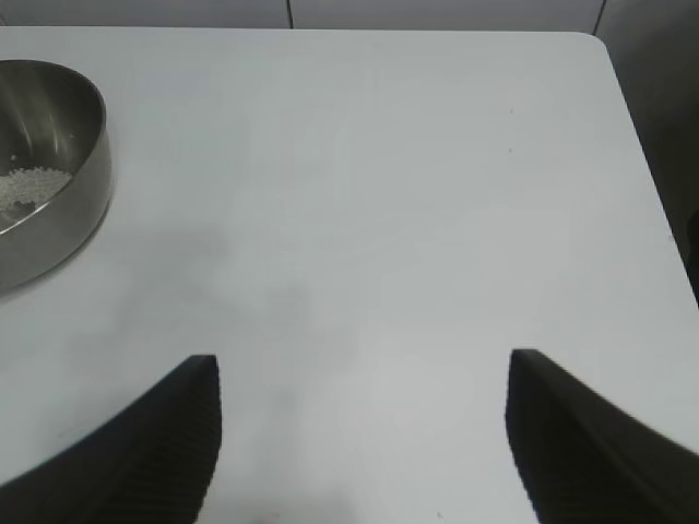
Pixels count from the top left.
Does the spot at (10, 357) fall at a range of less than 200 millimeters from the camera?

no

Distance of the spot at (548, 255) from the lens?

~409 millimeters

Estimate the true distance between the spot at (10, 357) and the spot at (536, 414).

~349 millimeters

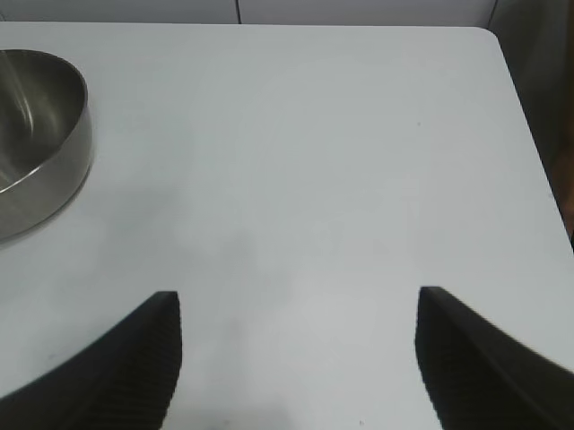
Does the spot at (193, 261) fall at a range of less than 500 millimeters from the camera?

yes

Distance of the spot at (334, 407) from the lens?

~296 millimeters

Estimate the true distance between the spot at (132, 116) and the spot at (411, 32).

~382 millimeters

